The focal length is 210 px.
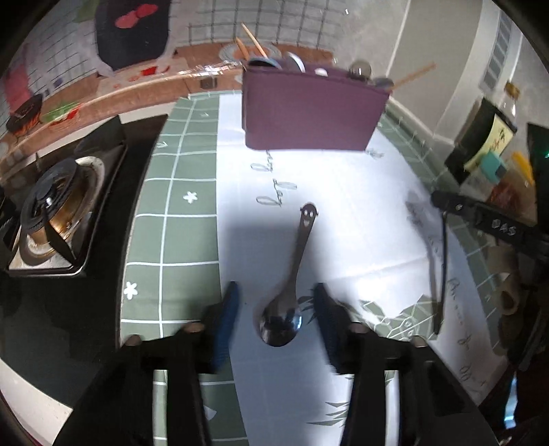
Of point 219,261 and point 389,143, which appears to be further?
point 389,143

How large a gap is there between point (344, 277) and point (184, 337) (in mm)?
138

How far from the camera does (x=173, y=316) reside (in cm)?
13.3

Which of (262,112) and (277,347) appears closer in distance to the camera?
(277,347)

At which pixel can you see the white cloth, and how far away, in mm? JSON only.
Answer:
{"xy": [343, 212], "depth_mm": 210}

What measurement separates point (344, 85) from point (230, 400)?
1.017 ft

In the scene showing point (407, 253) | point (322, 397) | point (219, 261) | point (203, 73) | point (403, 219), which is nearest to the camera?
point (322, 397)

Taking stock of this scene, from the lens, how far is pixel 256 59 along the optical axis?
0.501 feet

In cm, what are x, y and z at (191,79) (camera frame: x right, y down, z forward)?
(-16.0, -29.0, 30.1)

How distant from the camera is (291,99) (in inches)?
7.67

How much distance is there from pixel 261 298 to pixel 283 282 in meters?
0.022

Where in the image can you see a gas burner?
[58, 212]

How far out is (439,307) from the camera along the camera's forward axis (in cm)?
15.8

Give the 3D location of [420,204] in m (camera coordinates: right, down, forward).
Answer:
(0.199, -0.037, 0.238)

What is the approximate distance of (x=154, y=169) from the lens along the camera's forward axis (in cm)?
20.6

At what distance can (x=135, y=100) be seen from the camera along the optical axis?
0.293 metres

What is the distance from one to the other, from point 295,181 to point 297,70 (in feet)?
0.407

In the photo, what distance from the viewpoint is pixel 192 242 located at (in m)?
0.169

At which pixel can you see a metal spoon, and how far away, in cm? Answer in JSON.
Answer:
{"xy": [291, 279], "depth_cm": 16.3}

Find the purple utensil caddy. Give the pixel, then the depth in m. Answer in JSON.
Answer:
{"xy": [308, 109], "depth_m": 0.210}

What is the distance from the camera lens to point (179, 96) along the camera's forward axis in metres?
0.321
